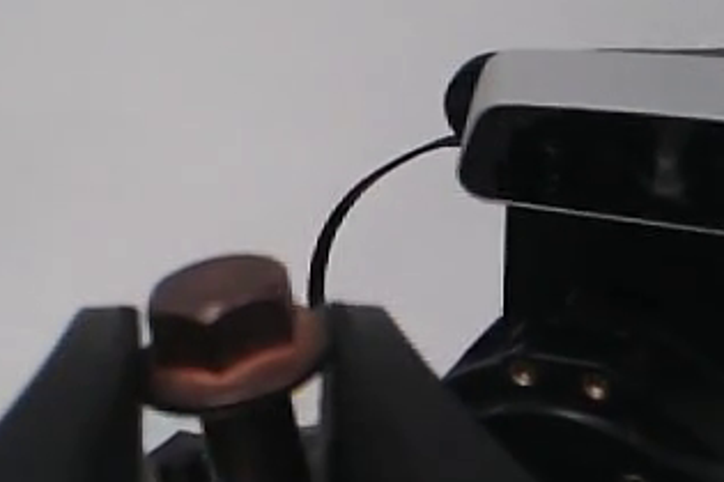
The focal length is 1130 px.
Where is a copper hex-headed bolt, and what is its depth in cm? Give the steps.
Location: (235, 340)
Endpoints: (153, 346), (313, 314)
Size in pixels = sqrt((313 - 153)^2 + (346 - 314)^2) = 163 px
Real size: about 1.6 cm
Depth = focal length * real size / size in pixels = 1130 * 1.6 / 163 = 11.1 cm
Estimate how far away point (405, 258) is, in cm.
75.5
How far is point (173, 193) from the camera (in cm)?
79.9
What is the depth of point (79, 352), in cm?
10.3
